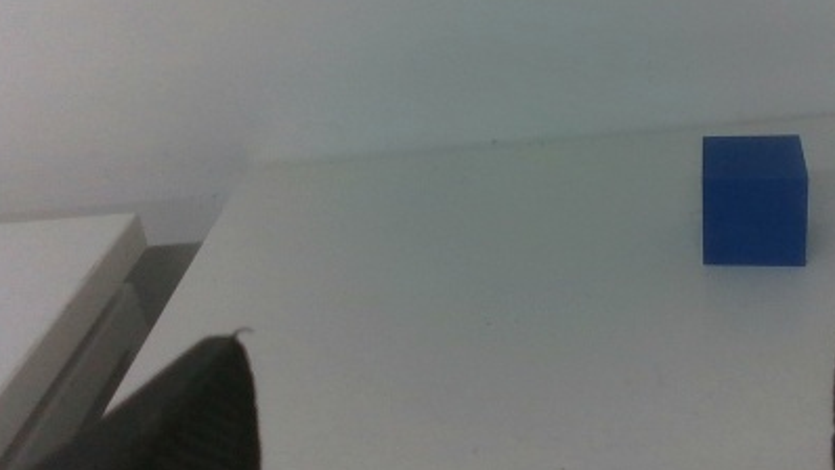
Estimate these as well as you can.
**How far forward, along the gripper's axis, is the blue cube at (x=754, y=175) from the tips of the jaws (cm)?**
I'd say 33.0 cm.

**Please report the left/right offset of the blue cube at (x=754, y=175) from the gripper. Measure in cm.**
11.5 cm to the right.

